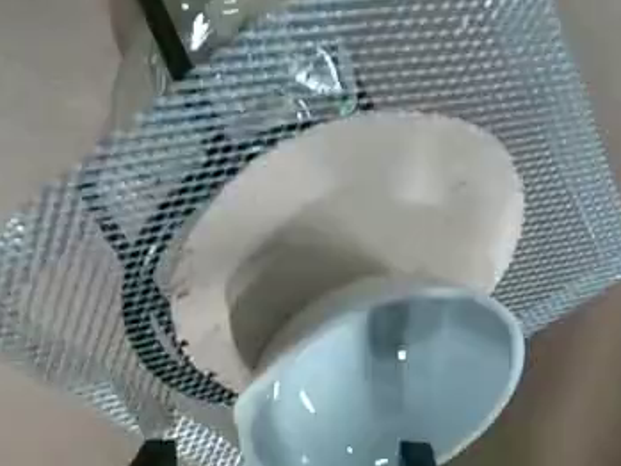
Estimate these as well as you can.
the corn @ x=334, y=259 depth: Not in the image
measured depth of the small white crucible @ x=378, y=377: 14.4 cm
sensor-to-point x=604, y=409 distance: 54.3 cm
